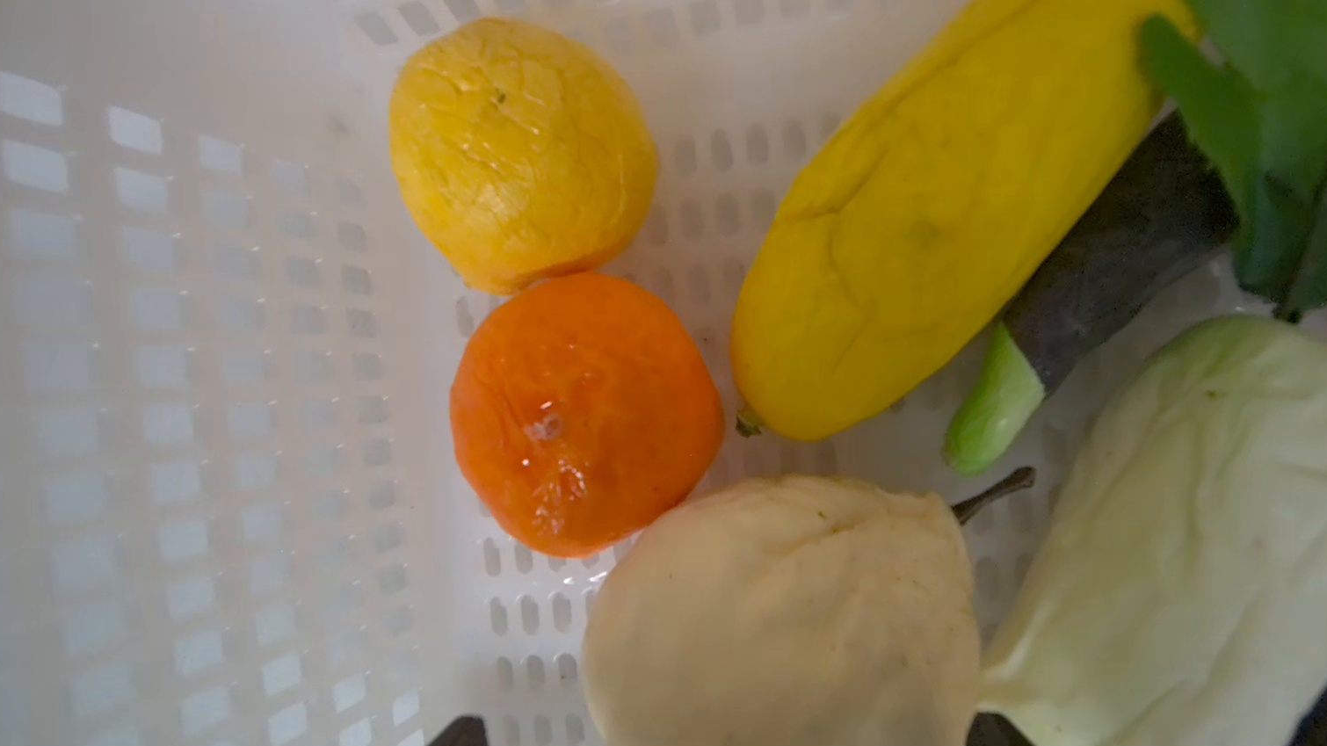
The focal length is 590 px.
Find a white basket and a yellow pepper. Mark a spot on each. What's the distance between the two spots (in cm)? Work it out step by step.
White basket: at (199, 584), depth ≈ 11.1 cm
Yellow pepper: at (954, 177), depth ≈ 10.4 cm
Offset in the image plane ≈ 15.6 cm
Depth offset = 11.1 - 10.4 = 0.7 cm
Straight-line distance = √(offset in the image plane² + depth offset²) = √(15.6² + 0.7²) = 15.6 cm
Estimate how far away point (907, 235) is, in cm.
10.6
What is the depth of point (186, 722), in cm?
10.8
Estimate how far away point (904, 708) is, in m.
0.099
